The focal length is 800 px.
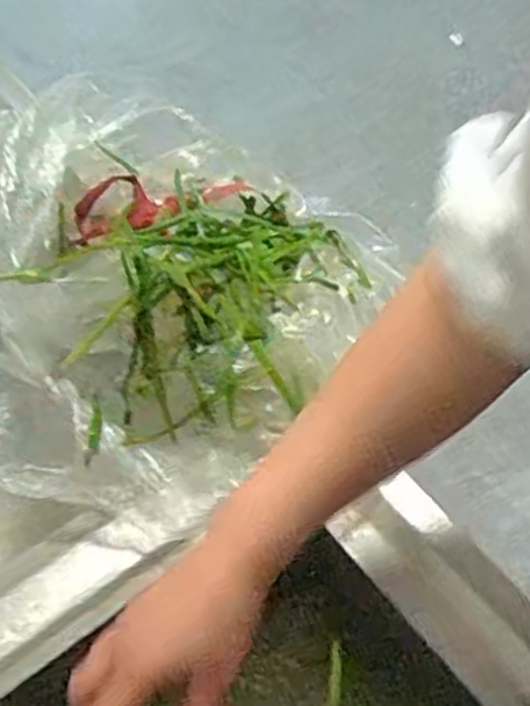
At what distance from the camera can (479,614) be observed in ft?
1.675

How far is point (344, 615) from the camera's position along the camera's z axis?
24.86 inches

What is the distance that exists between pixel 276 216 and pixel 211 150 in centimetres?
8.2

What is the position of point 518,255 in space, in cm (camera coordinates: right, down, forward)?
(12.0, -4.5, 38.0)

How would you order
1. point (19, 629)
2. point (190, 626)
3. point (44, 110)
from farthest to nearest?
point (44, 110), point (19, 629), point (190, 626)

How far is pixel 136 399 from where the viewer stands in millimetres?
556

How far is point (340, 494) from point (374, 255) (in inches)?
11.44

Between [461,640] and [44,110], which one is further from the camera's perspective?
[44,110]

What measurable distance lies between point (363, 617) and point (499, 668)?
15.7 cm

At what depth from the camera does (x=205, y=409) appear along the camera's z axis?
1.756ft

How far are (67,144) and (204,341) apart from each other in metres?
0.246

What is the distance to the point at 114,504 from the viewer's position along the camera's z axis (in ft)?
1.769

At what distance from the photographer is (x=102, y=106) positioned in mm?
743

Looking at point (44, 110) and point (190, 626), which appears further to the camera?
point (44, 110)

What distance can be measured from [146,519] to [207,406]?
9.1 centimetres

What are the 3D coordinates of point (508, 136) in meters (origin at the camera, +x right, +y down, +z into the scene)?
(0.121, -0.107, 0.405)

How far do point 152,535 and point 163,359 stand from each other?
12.5 centimetres

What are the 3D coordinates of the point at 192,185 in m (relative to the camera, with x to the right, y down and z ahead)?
(-0.061, -0.140, 0.696)

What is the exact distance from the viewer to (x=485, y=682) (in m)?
0.489

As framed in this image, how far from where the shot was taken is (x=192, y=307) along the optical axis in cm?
56.7

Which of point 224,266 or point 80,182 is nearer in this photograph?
point 224,266

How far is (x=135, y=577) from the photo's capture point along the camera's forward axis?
0.525 meters

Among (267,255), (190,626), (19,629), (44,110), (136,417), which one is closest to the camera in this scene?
(190,626)
